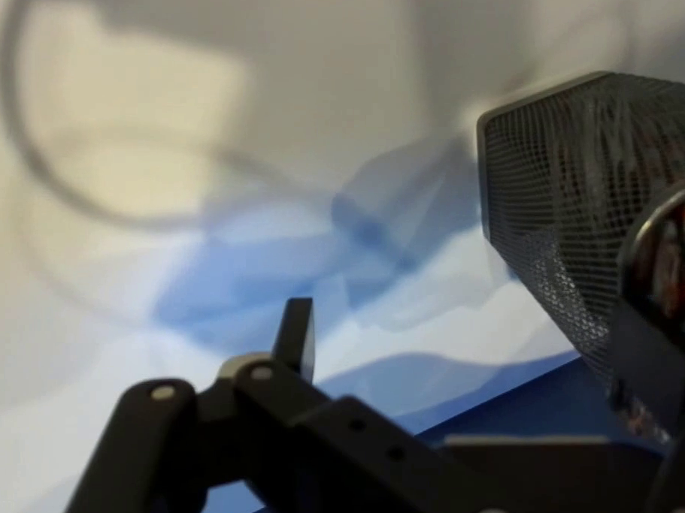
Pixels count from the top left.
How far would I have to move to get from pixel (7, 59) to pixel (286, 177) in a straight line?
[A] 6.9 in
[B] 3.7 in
B
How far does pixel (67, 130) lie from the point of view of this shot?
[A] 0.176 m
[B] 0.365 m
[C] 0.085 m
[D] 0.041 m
A
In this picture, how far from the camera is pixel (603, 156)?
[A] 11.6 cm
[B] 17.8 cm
B
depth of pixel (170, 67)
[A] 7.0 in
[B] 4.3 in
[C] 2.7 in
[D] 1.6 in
A
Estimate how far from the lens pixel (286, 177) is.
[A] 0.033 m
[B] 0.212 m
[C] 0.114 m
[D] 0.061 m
B
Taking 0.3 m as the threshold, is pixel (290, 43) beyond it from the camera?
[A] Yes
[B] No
B
